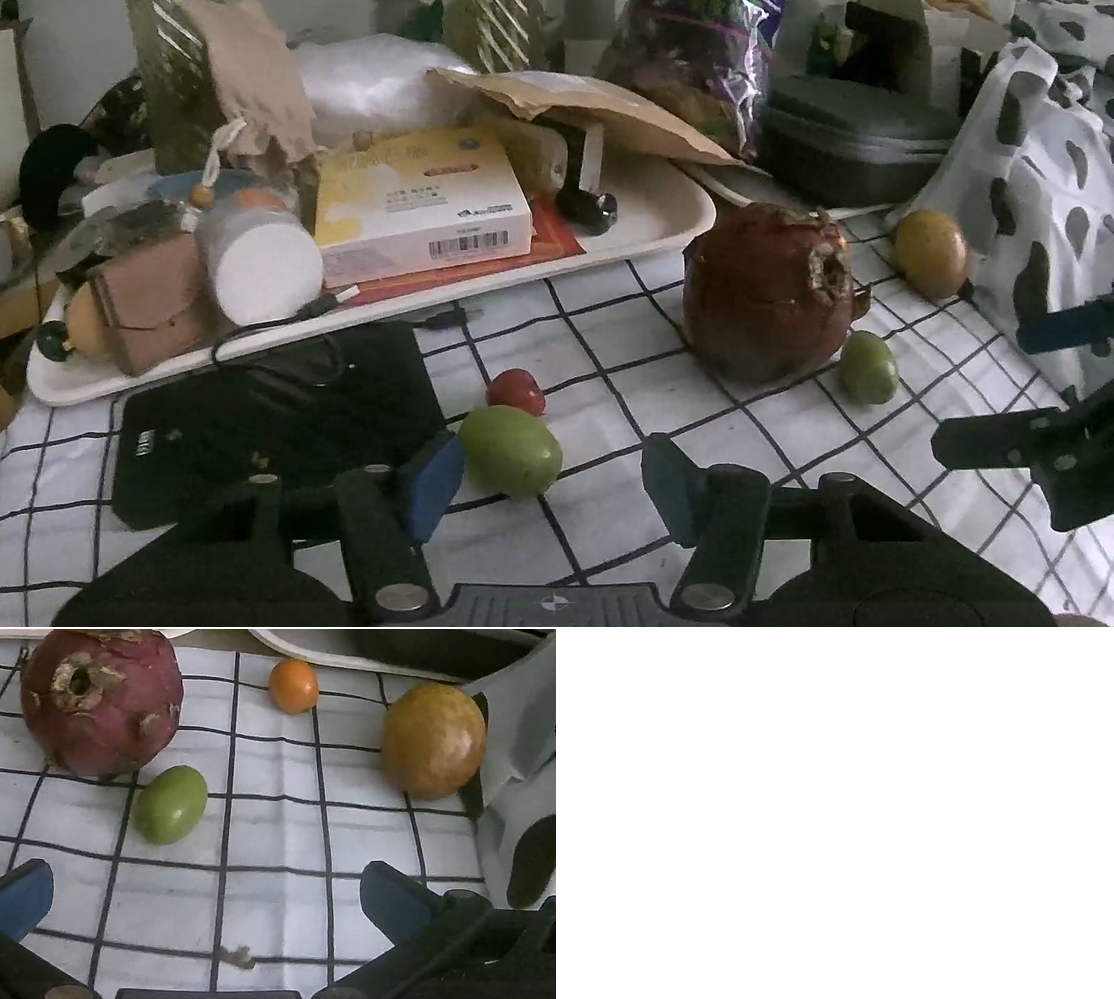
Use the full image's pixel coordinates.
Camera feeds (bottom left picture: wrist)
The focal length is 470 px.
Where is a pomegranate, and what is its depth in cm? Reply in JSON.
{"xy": [102, 692], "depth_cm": 18.0}
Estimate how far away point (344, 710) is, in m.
0.264
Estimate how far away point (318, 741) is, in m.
0.247
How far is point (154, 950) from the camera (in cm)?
17.1
